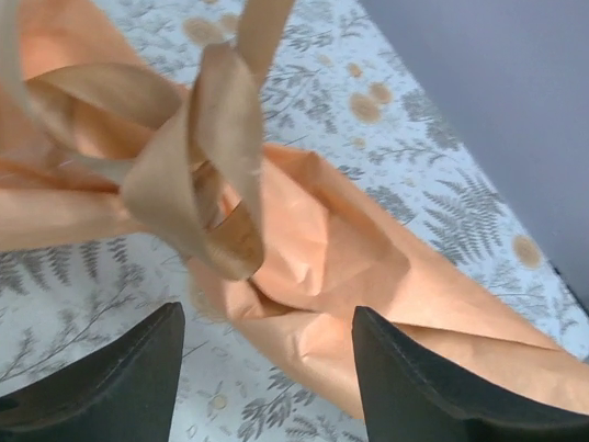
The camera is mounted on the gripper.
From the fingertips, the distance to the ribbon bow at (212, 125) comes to 62 millimeters.
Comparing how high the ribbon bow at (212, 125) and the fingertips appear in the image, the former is higher.
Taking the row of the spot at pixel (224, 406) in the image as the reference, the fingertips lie above it.
